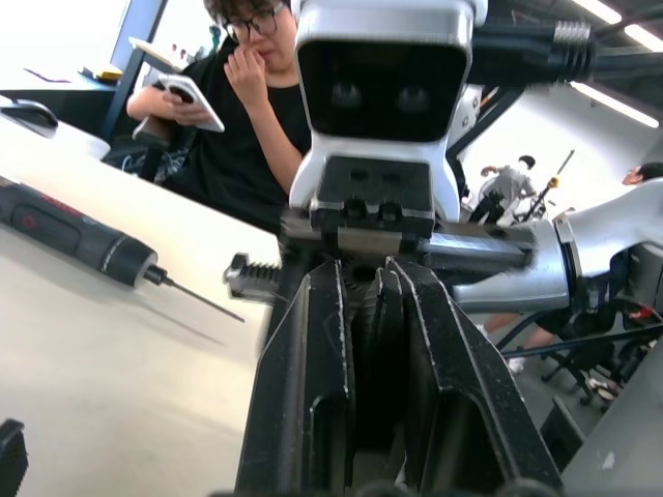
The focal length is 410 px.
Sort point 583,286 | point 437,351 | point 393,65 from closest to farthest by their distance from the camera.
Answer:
point 437,351 < point 393,65 < point 583,286

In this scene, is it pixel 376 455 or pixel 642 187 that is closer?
pixel 376 455

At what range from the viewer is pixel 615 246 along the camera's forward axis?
0.26 meters

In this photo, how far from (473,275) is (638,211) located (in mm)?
195

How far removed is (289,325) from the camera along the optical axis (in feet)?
0.22

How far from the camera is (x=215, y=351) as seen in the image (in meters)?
0.34

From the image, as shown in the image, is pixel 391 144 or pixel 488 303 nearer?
pixel 391 144

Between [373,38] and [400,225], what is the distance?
0.155 ft

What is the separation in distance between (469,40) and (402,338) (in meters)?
0.07

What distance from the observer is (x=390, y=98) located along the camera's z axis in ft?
0.35

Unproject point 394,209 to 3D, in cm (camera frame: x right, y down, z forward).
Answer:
(1.8, -1.0, 11.4)

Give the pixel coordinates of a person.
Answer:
(233, 114)

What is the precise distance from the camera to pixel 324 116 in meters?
0.12

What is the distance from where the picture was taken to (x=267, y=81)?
0.97 metres

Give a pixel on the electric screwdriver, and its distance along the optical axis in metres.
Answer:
[78, 234], 0.331 metres

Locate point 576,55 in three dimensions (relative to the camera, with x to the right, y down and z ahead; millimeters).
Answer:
(69, -53, 113)

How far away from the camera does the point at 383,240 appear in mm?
117

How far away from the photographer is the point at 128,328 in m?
0.31

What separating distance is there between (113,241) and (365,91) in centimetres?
29.9
